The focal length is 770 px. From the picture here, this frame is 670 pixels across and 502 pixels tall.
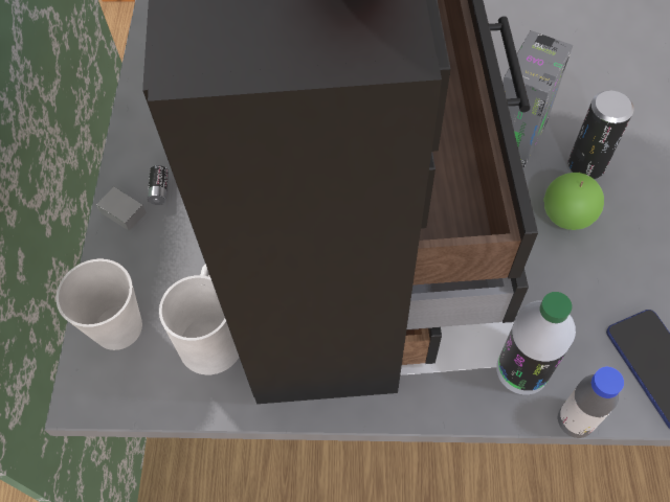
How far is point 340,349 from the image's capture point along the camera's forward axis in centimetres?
80.0

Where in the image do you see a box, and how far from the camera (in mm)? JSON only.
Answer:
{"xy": [540, 87], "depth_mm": 961}

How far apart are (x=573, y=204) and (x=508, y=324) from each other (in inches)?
6.96

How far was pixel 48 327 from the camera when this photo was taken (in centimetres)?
124.4

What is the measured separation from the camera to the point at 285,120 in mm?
471

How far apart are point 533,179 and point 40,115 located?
0.76 m

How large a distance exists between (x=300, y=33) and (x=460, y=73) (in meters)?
0.43

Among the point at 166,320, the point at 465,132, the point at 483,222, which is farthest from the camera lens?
the point at 166,320

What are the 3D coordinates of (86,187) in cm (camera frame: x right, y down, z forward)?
(-45.6, -11.6, 140.9)

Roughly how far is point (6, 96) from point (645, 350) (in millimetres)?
926

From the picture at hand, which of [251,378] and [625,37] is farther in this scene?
[625,37]

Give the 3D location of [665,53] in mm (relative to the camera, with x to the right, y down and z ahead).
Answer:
(513, -306, 1194)

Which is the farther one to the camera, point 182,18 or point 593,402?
point 593,402

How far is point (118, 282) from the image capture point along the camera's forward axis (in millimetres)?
952

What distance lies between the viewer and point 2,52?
3.533 feet

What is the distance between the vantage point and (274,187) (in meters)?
0.53

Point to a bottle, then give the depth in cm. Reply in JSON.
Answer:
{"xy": [536, 344], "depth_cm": 81.3}

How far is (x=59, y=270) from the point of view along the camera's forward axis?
1.28 m

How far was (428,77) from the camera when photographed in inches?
17.70

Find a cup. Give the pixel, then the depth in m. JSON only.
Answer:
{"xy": [99, 301], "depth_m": 0.978}
